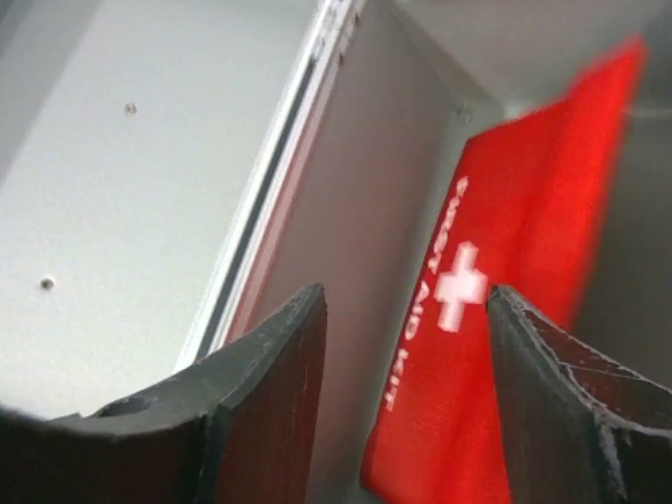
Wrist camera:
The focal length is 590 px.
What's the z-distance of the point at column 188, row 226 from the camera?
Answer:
26.8 cm
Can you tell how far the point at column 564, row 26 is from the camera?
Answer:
23.4 cm
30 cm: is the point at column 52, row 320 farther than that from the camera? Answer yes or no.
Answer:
no
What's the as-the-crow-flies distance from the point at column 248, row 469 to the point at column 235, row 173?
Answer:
20.5 cm
